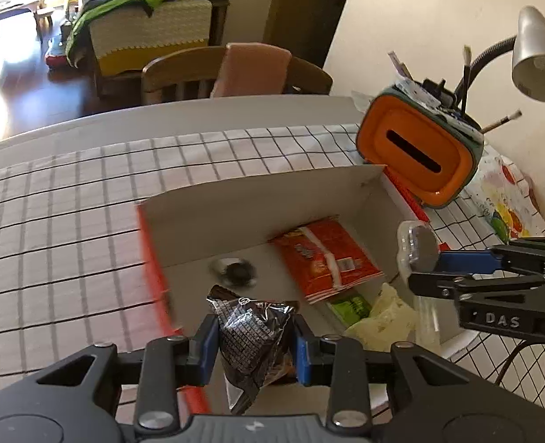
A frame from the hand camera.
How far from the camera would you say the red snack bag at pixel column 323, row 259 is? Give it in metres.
0.337 m.
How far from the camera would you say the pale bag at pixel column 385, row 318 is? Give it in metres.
0.287 m.
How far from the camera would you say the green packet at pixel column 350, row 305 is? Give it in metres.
0.336 m.
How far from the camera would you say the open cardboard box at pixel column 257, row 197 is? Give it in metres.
0.321 m.
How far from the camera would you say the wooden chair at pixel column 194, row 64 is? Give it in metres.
0.665 m.
